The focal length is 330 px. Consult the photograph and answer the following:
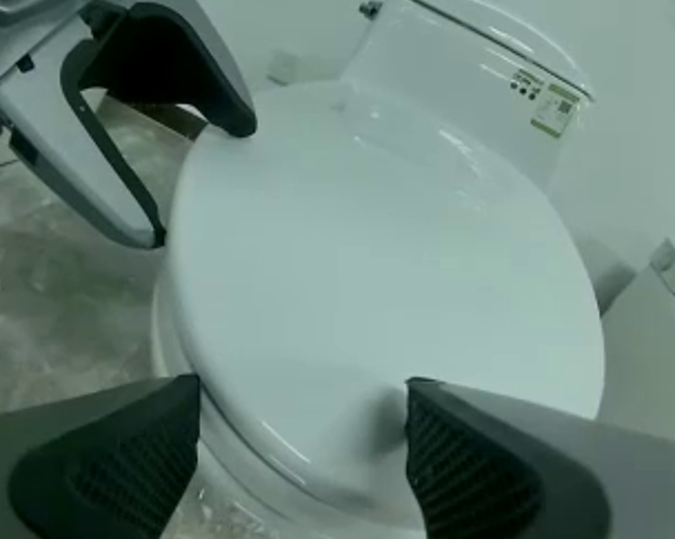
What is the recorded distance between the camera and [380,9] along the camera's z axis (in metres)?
0.439

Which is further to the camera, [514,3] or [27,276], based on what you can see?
[514,3]

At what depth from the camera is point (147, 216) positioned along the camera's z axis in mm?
120

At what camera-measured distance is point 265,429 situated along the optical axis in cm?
9.4

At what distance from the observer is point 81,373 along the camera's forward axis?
0.456m

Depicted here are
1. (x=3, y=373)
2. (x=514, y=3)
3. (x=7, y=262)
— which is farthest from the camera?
(x=514, y=3)

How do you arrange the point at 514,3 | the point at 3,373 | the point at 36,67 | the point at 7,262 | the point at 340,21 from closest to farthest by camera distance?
1. the point at 36,67
2. the point at 3,373
3. the point at 7,262
4. the point at 514,3
5. the point at 340,21

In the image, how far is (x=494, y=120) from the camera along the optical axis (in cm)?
46.6

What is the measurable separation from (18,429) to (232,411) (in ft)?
0.194

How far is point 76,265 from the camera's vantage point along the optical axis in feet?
1.770

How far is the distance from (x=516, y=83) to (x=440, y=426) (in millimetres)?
538

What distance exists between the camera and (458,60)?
44.2cm

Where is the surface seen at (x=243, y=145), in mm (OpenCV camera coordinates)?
(-56, -73, 184)

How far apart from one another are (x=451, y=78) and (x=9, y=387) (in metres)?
0.838

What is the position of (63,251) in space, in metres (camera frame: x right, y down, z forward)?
(-0.534, -0.016, 0.536)

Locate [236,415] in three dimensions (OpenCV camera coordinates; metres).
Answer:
(-0.029, 0.044, 0.095)

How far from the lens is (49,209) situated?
0.565 meters

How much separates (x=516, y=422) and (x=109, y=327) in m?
0.635

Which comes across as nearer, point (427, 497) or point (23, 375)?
point (427, 497)

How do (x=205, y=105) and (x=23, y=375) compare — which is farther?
(x=23, y=375)

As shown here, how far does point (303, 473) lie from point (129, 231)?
0.104 metres

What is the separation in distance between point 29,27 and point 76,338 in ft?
1.877

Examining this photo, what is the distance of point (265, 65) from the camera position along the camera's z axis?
2.663ft
